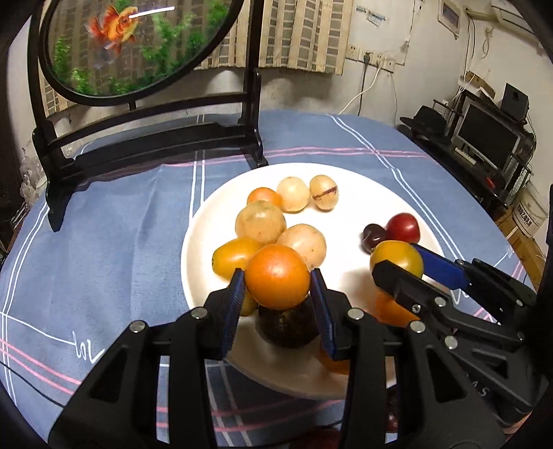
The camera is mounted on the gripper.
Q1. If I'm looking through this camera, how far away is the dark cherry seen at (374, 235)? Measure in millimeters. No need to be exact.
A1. That's 195 mm.

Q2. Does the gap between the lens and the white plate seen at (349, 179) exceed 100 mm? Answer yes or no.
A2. yes

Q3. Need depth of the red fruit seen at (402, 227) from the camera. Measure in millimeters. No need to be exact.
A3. 190 mm from the camera.

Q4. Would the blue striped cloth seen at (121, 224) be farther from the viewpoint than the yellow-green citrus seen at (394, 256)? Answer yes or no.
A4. yes

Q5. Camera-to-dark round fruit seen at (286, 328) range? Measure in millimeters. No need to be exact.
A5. 126 mm, roughly.

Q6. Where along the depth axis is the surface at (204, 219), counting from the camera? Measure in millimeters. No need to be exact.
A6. Roughly 188 mm.

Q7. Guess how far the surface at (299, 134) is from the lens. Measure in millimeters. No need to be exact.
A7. 381 mm, roughly.

